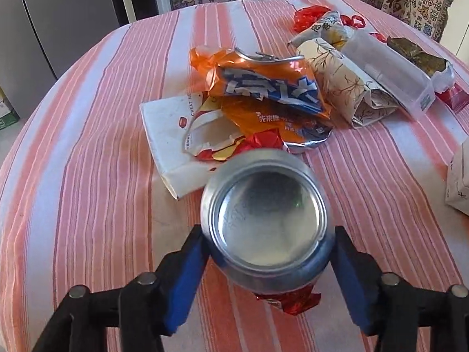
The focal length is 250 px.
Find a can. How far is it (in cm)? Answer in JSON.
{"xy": [264, 209], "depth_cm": 10.9}
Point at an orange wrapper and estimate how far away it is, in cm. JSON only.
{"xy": [287, 81], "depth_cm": 15.7}
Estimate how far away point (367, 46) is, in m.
0.193
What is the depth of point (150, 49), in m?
0.279
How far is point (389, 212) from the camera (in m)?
0.156
